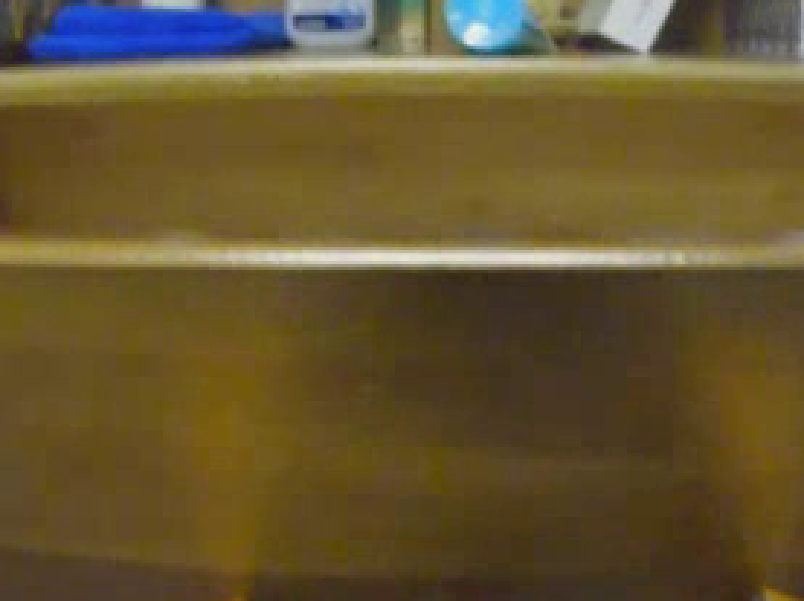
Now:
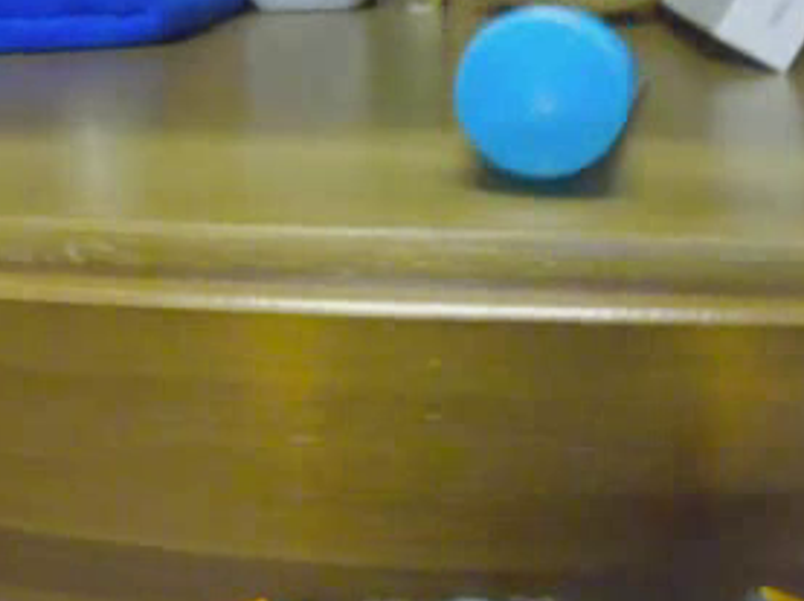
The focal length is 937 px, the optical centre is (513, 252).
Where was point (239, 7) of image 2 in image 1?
[283, 43]
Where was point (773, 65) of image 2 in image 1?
[637, 51]
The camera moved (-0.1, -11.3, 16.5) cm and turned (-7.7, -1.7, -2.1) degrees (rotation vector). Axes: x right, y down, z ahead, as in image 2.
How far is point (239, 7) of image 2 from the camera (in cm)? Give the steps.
Same point in image 1: (283, 43)
Lens distortion: too large to triangulate
Depth: about 41.0 cm
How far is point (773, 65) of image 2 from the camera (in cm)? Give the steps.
Same point in image 1: (637, 51)
Lens distortion: too large to triangulate
Depth: about 30.0 cm
